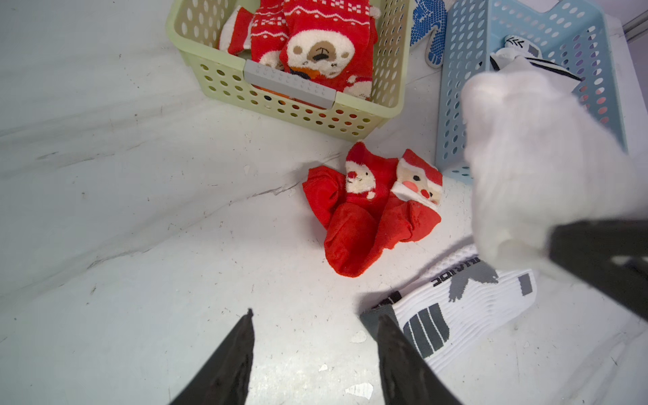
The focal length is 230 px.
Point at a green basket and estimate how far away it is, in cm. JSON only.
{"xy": [196, 19], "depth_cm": 21.1}
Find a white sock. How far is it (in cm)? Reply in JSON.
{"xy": [471, 297], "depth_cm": 26.5}
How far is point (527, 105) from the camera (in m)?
0.098
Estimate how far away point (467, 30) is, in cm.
30.2
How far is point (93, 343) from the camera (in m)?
0.193
